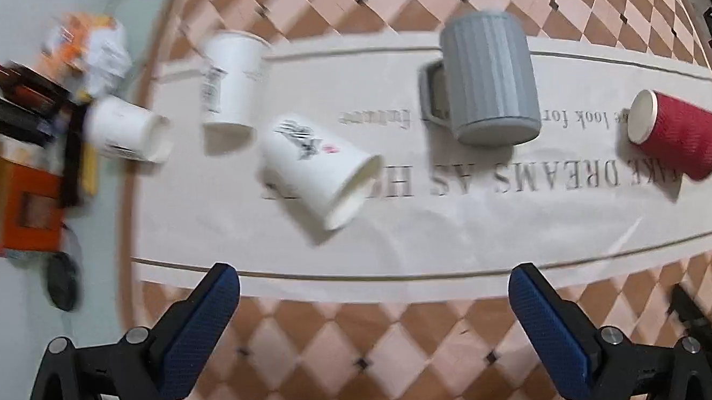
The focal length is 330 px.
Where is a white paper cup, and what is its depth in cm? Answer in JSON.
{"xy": [309, 162], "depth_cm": 24.4}
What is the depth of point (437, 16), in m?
0.331
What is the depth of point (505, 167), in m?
0.292
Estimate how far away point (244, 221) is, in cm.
30.2
